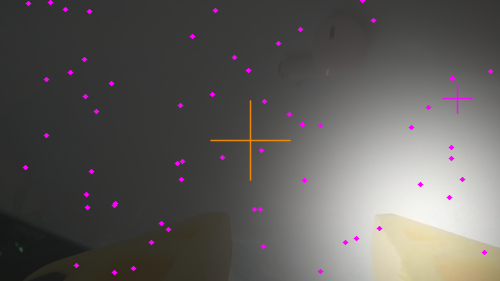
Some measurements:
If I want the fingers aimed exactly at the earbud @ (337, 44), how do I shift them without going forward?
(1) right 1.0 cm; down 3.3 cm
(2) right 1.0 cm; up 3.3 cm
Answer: 2
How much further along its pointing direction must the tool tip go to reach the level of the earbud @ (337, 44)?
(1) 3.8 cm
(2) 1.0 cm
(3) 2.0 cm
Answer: 1
